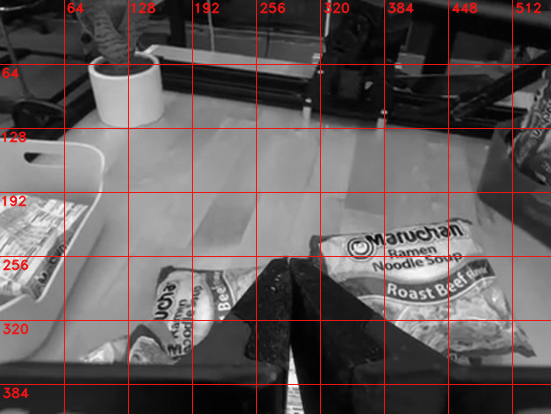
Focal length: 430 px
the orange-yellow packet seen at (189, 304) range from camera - 32.8 cm.
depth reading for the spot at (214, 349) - 6.2 cm.
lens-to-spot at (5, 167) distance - 41.1 cm.
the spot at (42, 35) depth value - 303.0 cm.
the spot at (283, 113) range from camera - 63.6 cm.
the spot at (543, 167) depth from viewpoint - 44.2 cm.
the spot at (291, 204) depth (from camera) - 48.0 cm.
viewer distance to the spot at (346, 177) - 52.3 cm.
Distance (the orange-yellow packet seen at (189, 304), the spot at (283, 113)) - 38.4 cm.
